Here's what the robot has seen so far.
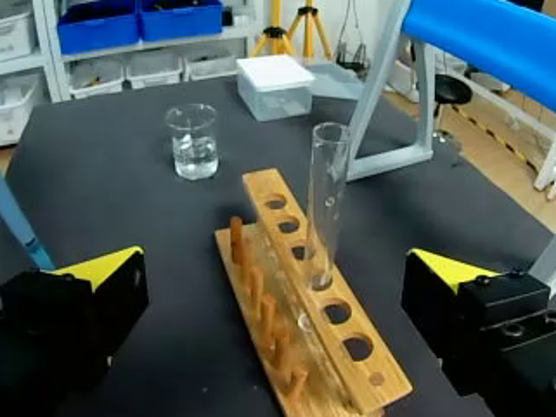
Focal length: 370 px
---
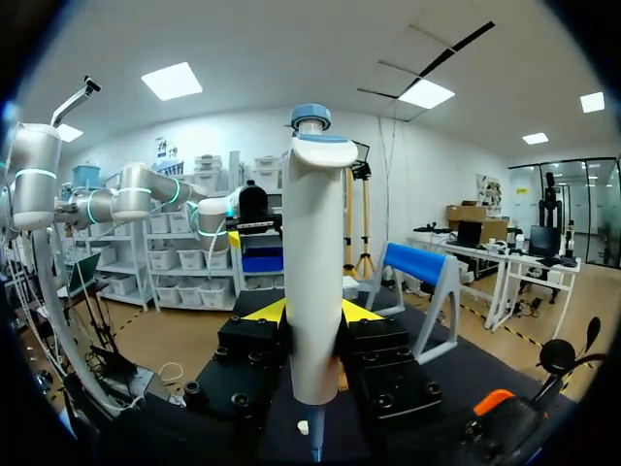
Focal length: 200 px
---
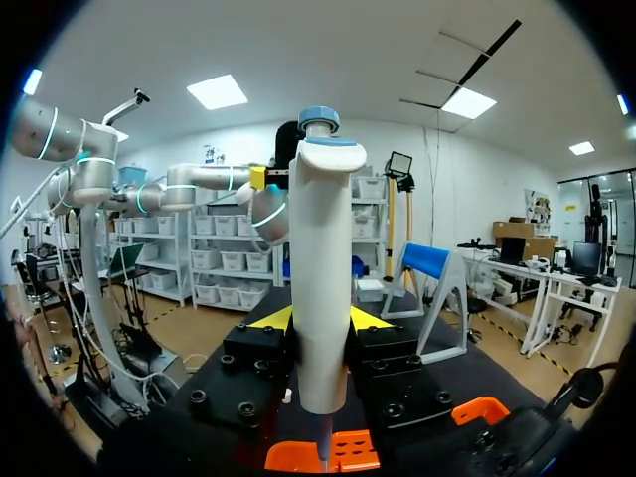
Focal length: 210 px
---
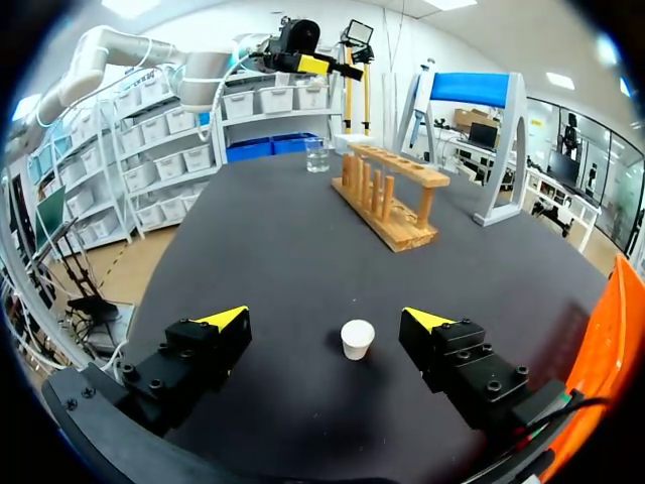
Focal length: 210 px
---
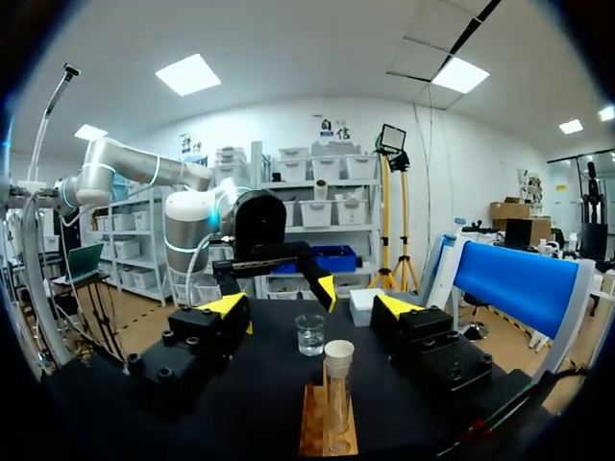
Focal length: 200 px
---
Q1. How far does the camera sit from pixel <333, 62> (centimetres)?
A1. 159.6 centimeters

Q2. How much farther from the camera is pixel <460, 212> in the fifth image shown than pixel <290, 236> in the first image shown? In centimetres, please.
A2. 201.3 centimeters

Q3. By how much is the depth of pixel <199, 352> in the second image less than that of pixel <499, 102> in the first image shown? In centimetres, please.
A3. 68.6 centimeters

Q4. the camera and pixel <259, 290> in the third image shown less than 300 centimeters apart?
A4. yes

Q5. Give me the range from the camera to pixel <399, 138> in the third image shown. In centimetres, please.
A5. 267.7 centimeters

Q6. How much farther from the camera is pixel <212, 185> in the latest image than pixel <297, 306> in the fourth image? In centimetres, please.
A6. 177.8 centimeters

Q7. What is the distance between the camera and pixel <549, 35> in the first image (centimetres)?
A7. 20.4 centimeters

